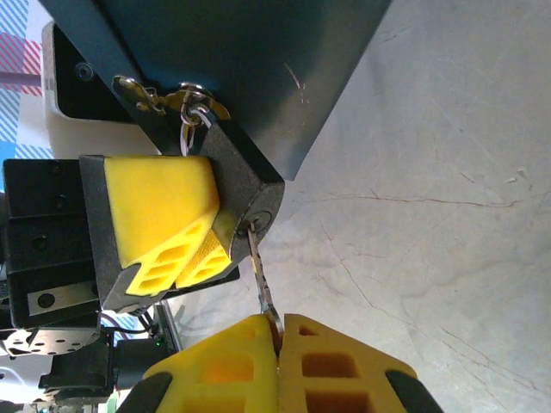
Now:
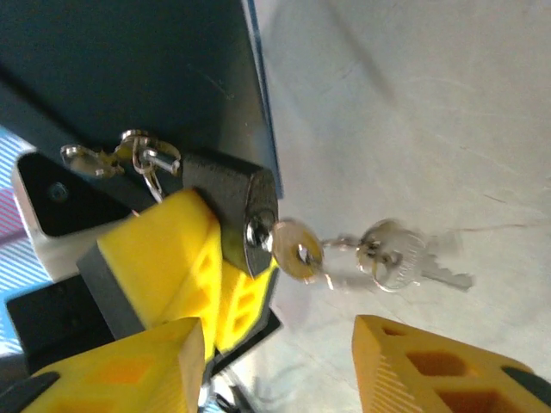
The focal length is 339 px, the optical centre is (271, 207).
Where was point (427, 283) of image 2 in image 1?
[382, 239]
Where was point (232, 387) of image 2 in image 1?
[156, 306]
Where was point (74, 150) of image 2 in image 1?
moved
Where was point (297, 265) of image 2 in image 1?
moved
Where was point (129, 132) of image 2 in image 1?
moved
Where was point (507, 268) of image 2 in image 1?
[452, 238]
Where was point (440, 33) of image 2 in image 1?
[486, 25]
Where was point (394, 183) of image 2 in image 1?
[390, 147]
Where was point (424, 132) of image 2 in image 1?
[435, 108]
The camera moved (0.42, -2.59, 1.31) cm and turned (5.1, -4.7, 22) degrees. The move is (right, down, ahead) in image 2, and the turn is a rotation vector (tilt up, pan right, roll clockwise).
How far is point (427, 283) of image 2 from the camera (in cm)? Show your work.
Match in image 1: (382, 239)
Lens distortion: small
Without the rotation = (382, 239) rotated by (-5.1, 4.7, -22) degrees = (424, 219)
Parallax in y = 219 - 283 = -64 px
Pixels from centre = 219 - 207 = 12 px
Depth = (focal length · move down - pixels from centre · move ahead) / parallax = (339 · (-2.59) - 12 · 1.31) / (-64) = (-878.01 - 15.72) / (-64) = -893.73 / (-64) = 14.0 cm
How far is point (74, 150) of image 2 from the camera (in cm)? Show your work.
Match in image 1: it moved, so can't triangulate
Estimated depth ≈ 9.9 cm
